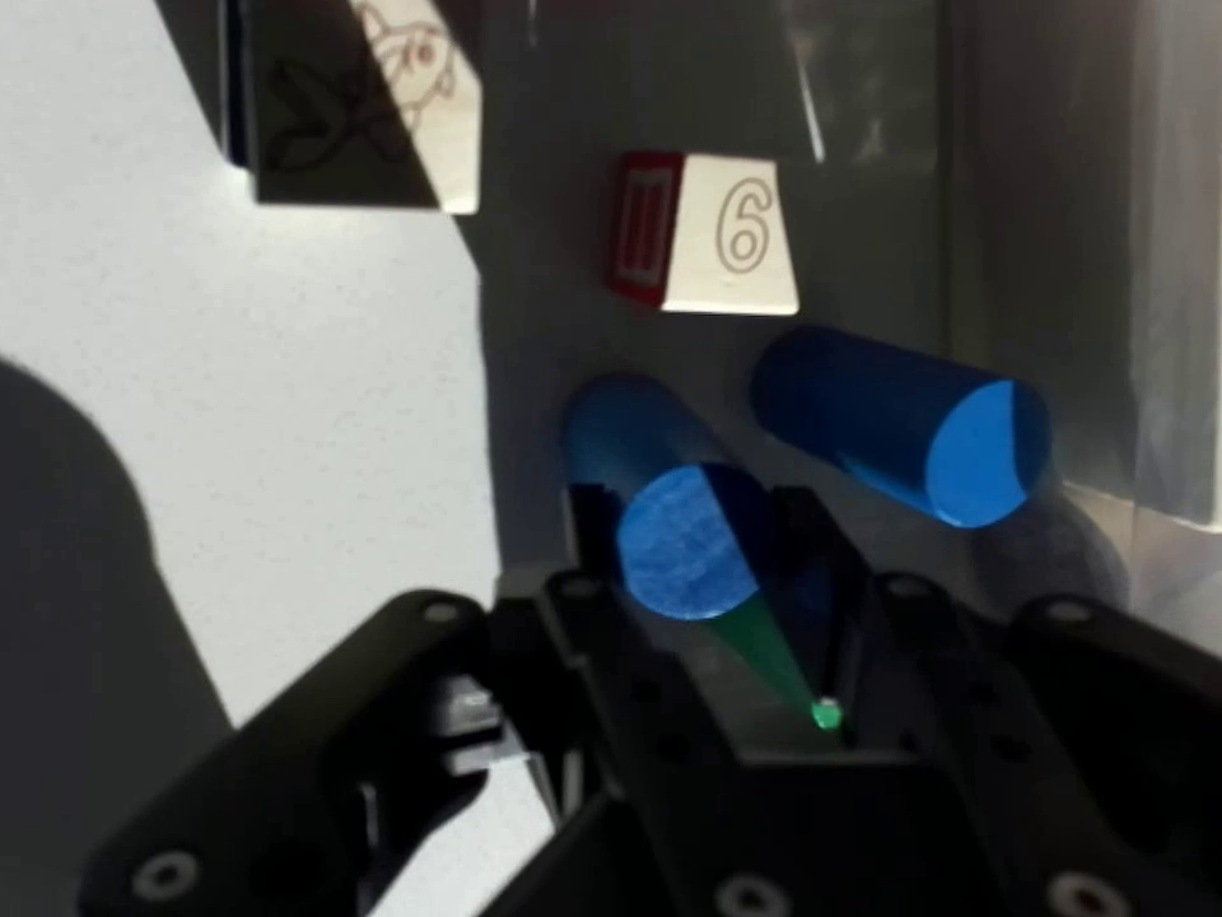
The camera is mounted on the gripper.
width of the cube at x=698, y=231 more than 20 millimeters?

yep

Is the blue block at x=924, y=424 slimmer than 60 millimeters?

yep

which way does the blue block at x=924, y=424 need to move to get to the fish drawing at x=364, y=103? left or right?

left

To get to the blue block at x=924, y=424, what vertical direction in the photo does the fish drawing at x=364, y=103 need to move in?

down

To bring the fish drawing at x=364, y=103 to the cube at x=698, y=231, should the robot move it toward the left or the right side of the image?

right

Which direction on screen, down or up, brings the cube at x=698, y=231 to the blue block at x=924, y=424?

down

